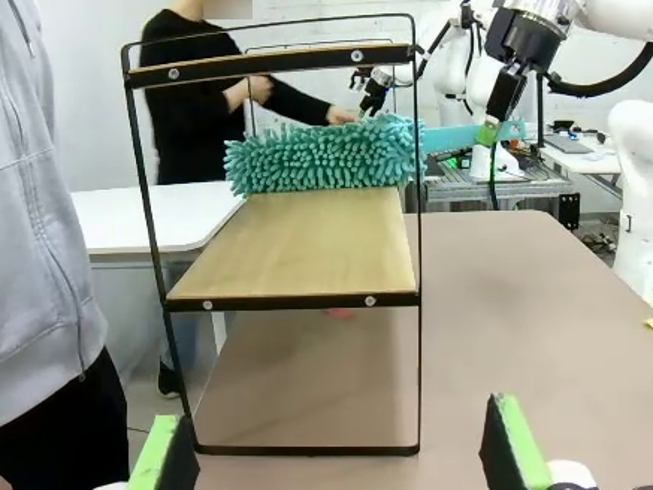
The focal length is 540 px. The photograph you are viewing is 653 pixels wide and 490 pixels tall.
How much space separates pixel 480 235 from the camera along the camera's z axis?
3.283ft

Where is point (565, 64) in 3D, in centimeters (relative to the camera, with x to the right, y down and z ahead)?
(170.0, -127.0, 344.5)

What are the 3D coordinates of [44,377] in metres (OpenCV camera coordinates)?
(-0.283, 0.133, 0.484)

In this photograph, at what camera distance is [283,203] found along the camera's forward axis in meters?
0.67

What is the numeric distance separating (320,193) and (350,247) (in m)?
0.23

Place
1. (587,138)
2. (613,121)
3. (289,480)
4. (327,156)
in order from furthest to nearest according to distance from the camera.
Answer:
(587,138)
(613,121)
(327,156)
(289,480)

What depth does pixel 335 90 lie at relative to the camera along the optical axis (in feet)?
11.82

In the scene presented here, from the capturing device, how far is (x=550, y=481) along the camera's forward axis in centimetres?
9.8

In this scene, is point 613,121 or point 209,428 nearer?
point 209,428

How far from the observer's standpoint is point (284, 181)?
2.423 ft

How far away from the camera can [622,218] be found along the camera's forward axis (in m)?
0.97

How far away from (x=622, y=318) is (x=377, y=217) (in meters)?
0.37

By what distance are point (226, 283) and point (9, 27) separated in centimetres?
36.2

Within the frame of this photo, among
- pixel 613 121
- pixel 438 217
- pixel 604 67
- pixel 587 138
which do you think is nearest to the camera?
pixel 613 121

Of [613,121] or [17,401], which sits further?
[613,121]

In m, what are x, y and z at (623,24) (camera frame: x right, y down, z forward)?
(0.409, -0.300, 0.622)

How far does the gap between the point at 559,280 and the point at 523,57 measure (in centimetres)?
34.7

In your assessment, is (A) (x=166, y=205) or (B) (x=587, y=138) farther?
(B) (x=587, y=138)

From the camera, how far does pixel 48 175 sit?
51.3 cm

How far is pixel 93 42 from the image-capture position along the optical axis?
2.23 metres

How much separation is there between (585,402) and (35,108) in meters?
0.65

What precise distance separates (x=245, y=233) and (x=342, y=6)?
325.7cm

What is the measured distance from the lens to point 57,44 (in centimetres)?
188.8
